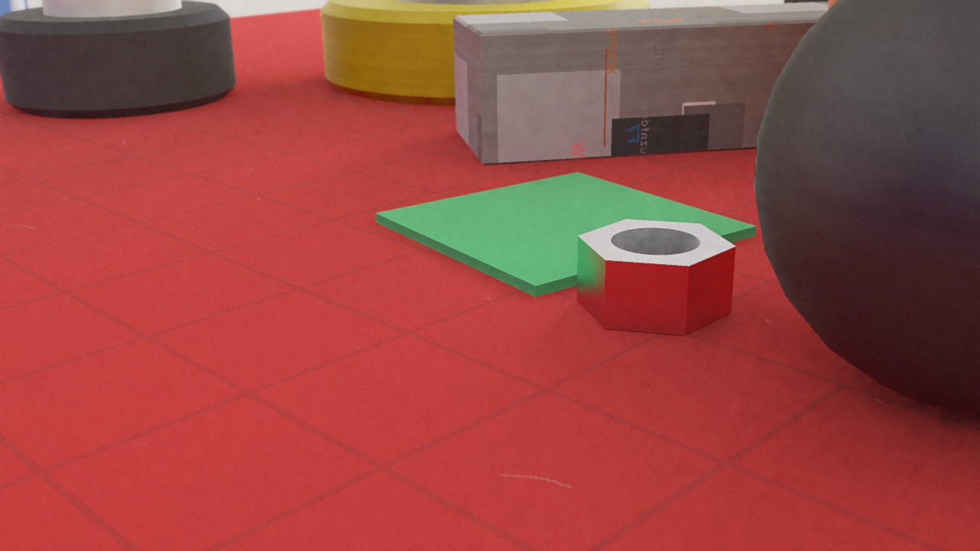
Q: How far are the nut at (654, 280) and the tile at (540, 226) from each other? Use millimetres.
A: 62 millimeters
Q: what depth is the tile at (540, 226) at
Use millimetres.
A: 246 millimeters
Q: camera to the nut at (654, 280) distance pls
Use millimetres.
A: 188 millimeters
Q: Give the 3D distance separating the surface at (605, 216) and the surface at (226, 415). Use millimetres.
A: 118 millimeters
Q: what depth is the surface at (226, 415) at
Use millimetres.
A: 164 millimeters
Q: Check whether the surface at (605, 216) lies at a greater depth than the surface at (215, 358).
A: yep
Q: Distance from camera: which is greater, the surface at (766, 295) or the surface at (527, 128)?
A: the surface at (527, 128)
Q: Now determine: the surface at (40, 18) or the surface at (758, 505), which is farther from the camera?
A: the surface at (40, 18)
